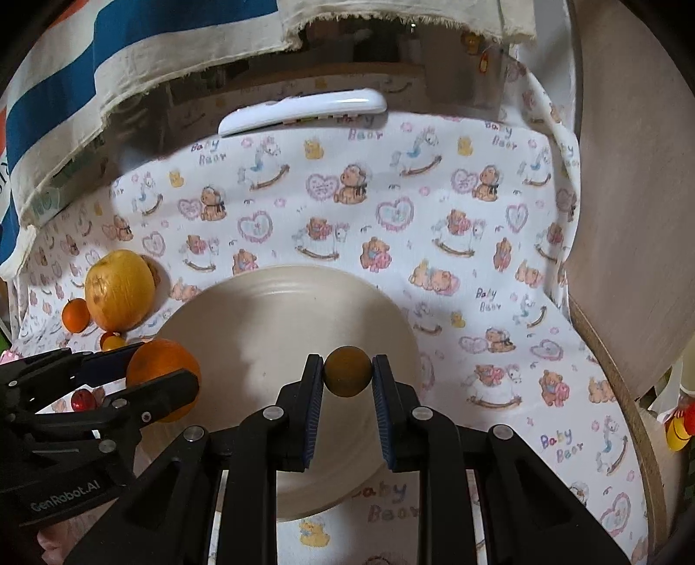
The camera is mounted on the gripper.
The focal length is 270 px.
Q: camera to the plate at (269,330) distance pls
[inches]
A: Its depth is about 7.8 in.
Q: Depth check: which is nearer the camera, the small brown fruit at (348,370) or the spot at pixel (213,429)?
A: Pretty sure it's the small brown fruit at (348,370).
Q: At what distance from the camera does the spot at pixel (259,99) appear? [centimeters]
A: I'd estimate 25.2 cm.
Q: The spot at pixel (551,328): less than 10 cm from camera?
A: Nope.
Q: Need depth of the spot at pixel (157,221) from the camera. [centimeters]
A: 22.4 cm, roughly.
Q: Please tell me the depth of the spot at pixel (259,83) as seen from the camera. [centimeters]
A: I'd estimate 25.1 cm.
